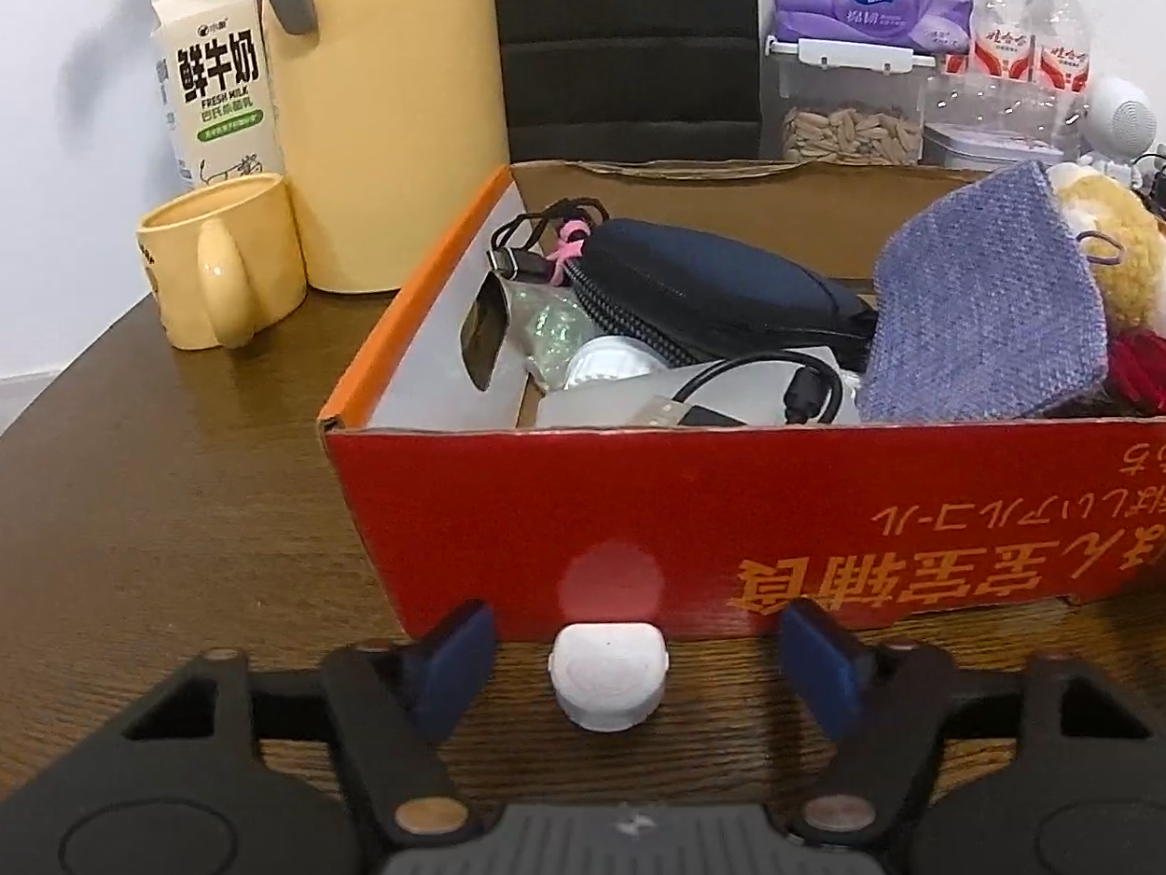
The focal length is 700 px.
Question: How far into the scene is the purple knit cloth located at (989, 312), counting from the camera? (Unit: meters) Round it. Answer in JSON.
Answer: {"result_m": 0.18}

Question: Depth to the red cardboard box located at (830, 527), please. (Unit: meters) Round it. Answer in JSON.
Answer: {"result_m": 0.15}

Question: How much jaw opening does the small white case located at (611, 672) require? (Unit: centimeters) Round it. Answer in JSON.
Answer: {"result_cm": 3}

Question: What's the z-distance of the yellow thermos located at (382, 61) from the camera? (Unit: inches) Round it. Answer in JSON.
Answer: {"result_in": 12}

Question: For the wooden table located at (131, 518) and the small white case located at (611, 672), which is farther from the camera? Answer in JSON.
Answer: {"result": "wooden table"}

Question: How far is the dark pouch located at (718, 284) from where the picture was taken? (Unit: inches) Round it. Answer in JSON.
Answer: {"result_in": 7}

